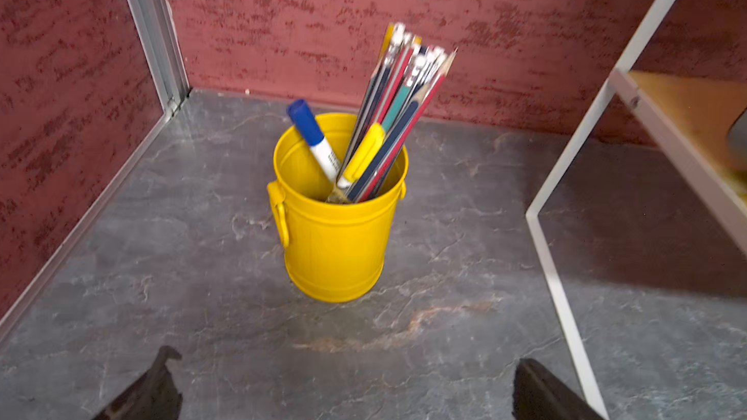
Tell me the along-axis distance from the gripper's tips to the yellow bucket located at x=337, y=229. 125 mm
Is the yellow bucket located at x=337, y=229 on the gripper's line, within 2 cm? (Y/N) N
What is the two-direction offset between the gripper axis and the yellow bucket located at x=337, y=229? left 4 mm, down 38 mm
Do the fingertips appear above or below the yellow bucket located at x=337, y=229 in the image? below
